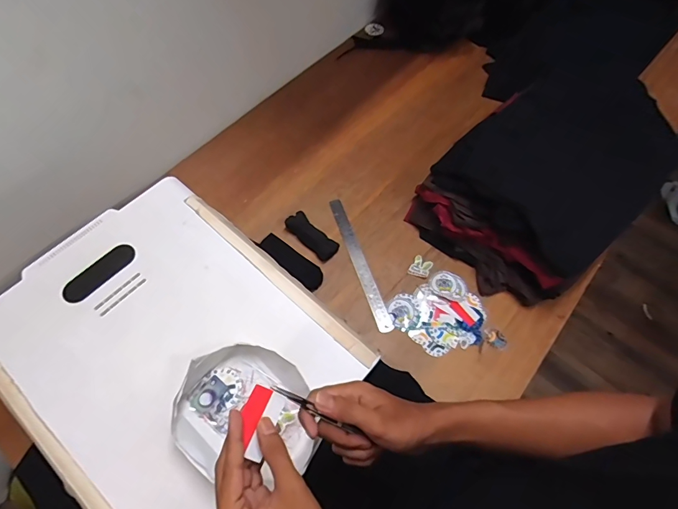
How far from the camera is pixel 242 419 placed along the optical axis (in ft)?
1.215

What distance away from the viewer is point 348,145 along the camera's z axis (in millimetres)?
1037

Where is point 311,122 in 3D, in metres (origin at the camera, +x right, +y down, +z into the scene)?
(-0.072, -0.343, 1.057)

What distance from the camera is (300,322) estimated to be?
62.1 cm

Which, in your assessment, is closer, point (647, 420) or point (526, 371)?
point (647, 420)

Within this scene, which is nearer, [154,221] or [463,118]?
[154,221]

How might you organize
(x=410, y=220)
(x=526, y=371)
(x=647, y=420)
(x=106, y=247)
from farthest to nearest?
1. (x=410, y=220)
2. (x=526, y=371)
3. (x=106, y=247)
4. (x=647, y=420)

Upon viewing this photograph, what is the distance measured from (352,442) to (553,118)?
952 mm

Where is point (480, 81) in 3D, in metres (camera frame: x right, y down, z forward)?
(0.398, -0.485, 1.139)

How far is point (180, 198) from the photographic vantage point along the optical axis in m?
0.717

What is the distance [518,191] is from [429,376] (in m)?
0.664

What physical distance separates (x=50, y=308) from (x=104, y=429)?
0.211 metres

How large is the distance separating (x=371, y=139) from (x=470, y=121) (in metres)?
0.282

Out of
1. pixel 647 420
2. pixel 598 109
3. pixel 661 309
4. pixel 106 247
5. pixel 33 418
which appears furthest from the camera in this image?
pixel 661 309

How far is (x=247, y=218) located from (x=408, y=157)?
1.383ft

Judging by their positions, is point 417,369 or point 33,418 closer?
point 33,418

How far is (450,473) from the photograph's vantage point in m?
0.585

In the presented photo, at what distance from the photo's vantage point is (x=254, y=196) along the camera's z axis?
94.2cm

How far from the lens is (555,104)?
991mm

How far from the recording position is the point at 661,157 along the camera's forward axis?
42.49 inches

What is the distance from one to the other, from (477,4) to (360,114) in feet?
1.418

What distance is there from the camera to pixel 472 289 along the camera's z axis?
0.836m

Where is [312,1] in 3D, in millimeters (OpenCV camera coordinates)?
(-68, -654, 1048)
